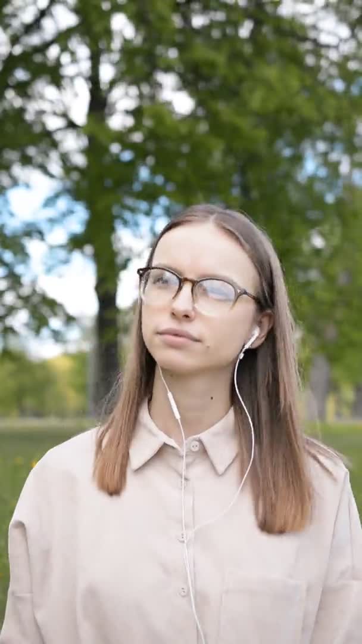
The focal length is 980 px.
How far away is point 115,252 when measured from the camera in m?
12.8

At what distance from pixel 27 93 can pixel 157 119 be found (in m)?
3.12

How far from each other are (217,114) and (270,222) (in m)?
1.98

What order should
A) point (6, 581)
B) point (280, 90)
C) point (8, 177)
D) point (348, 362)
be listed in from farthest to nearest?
point (348, 362) → point (8, 177) → point (280, 90) → point (6, 581)

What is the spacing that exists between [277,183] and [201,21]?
2.63 m

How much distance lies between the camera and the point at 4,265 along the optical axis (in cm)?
1378

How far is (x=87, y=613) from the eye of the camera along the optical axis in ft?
7.98

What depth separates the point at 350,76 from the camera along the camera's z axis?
44.2 ft

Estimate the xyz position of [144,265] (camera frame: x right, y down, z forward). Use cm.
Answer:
(-10, -16, 268)

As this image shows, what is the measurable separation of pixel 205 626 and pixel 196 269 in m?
0.89

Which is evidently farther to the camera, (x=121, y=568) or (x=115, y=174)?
(x=115, y=174)

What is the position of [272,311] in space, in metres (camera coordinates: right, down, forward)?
(0.25, -0.03, 2.68)

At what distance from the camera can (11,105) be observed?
44.4 feet

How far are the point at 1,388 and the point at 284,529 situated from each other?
57.7m

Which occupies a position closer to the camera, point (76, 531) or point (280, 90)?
point (76, 531)

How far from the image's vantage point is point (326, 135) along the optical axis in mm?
14375

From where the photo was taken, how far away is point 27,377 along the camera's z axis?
5659cm

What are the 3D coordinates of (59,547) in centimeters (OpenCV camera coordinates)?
(-31, 58, 251)

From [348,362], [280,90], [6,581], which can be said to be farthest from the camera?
[348,362]

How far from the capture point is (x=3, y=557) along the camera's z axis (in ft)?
16.0

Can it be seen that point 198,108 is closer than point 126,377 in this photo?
No

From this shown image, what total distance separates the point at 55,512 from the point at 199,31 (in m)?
10.7

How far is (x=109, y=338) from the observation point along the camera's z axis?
1373 cm
